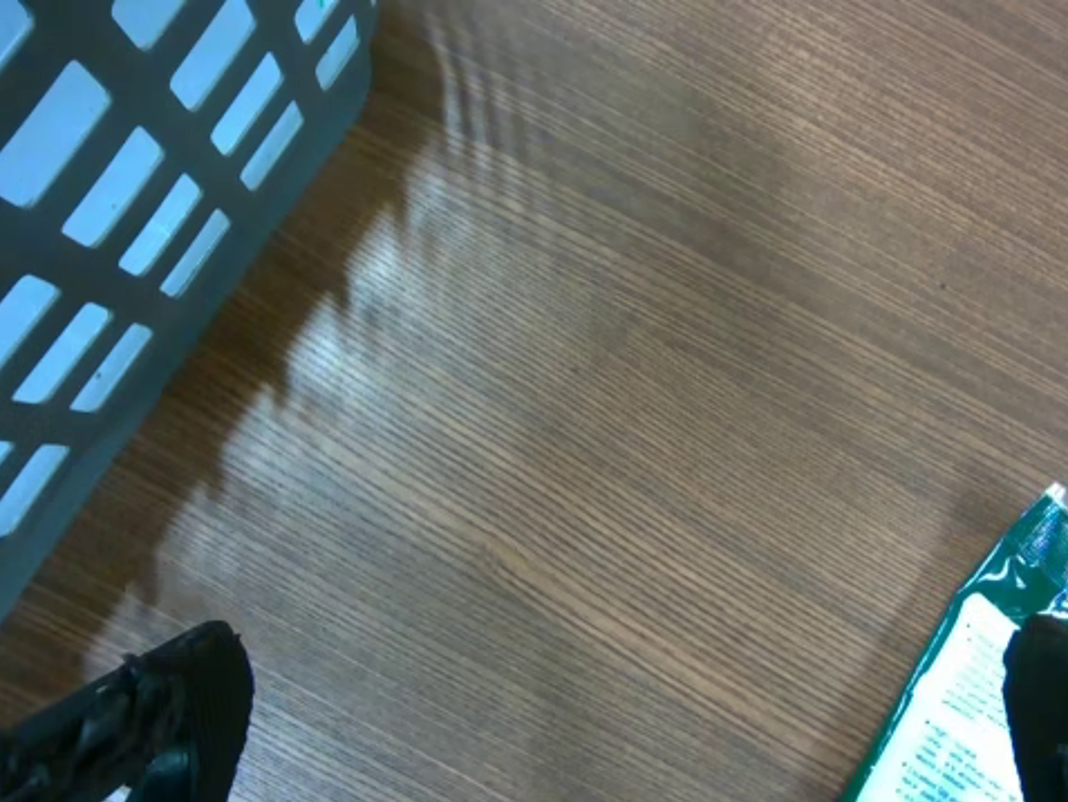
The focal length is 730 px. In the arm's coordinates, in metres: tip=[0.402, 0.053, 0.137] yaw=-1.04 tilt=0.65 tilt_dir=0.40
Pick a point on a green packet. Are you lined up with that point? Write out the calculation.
Green packet: at (1057, 572)
Going straight down, the gripper lands at: (580, 589)
Gap right in the picture: about 0.164 m
Gap up in the picture: about 0.006 m
Picture right, in the arm's axes = (cos(yaw), sin(yaw)) = (cos(-1.04), sin(-1.04)) = (0.506, -0.862)
Picture up, in the arm's axes = (-sin(yaw), cos(yaw)) = (0.862, 0.506)
Move = gap right * picture right + gap up * picture up = 0.164 * (0.506, -0.862) + 0.006 * (0.862, 0.506) = (0.088, -0.138) m
Target = tip + move = (0.402, 0.053) + (0.088, -0.138) = (0.490, -0.085) m
Distance to move = sqrt(0.088^2 + (-0.138)^2) = 0.164 m
Lined up (within 0.02 m)? 0.164 >= 0.02, so no
